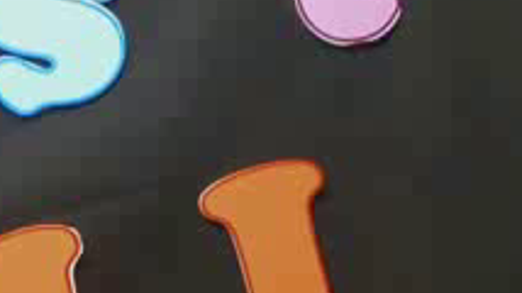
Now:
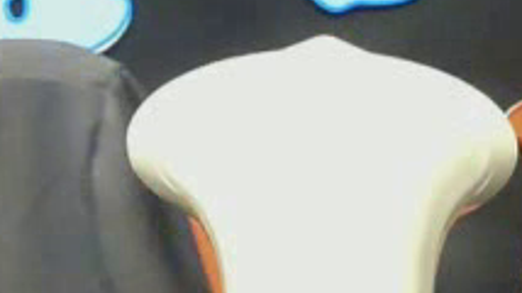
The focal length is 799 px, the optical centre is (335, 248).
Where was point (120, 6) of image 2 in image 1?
out of view
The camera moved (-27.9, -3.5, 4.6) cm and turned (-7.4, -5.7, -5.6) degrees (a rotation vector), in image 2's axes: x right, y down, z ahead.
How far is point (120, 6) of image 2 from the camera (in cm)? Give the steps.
Same point in image 1: out of view, so can't triangulate
Estimated depth: about 87.5 cm
